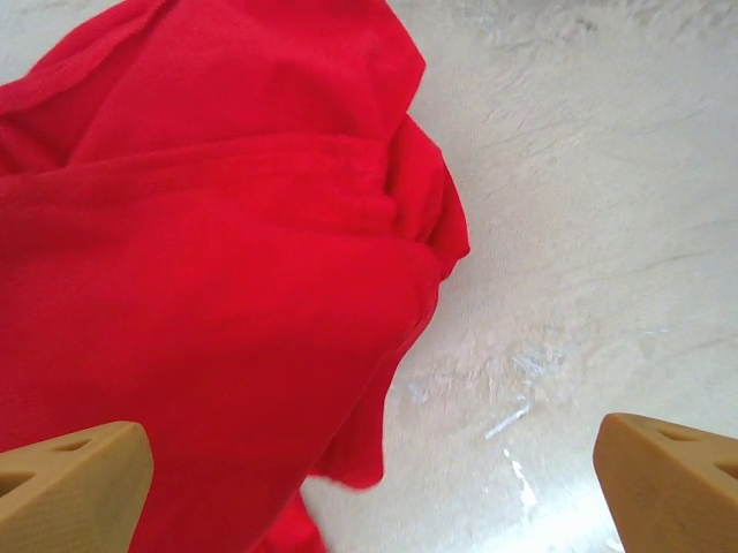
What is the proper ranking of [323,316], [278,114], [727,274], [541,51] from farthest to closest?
[541,51] → [727,274] → [278,114] → [323,316]

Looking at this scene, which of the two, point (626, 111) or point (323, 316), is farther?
point (626, 111)

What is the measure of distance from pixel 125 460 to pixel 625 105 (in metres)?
0.278

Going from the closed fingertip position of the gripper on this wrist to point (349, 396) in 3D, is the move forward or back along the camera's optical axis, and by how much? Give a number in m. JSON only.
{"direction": "forward", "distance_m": 0.052}

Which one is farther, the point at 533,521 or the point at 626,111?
the point at 626,111

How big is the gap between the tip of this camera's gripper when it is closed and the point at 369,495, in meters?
0.119

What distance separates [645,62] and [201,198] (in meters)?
0.253

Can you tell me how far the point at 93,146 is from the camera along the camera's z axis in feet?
0.535

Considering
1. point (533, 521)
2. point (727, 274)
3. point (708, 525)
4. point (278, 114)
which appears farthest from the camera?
point (727, 274)

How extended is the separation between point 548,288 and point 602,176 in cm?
6.9

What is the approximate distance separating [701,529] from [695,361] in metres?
0.185

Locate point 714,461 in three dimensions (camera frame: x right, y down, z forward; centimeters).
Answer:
(5.5, 3.0, 7.0)

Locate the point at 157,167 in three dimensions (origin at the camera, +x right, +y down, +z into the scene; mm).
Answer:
(-69, -36, 150)

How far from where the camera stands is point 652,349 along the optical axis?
215 millimetres

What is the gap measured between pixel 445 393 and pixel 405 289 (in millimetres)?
79

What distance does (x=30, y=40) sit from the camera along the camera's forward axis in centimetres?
23.4

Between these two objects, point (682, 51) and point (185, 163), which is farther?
point (682, 51)

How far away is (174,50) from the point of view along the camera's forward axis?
0.167 metres

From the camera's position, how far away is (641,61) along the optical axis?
0.250m

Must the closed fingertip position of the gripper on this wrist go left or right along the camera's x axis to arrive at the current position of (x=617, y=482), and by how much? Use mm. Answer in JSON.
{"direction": "right", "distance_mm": 49}

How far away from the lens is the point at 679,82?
248 mm

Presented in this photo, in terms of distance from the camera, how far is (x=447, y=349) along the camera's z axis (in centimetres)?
21.0

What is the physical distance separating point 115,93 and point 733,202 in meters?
0.297

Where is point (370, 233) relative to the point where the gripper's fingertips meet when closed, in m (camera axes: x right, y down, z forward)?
(0.002, -0.049, 0.073)

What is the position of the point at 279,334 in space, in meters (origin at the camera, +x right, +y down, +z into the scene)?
(-0.027, 0.019, 0.142)

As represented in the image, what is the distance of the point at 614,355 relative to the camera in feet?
0.700

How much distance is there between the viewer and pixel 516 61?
246 millimetres
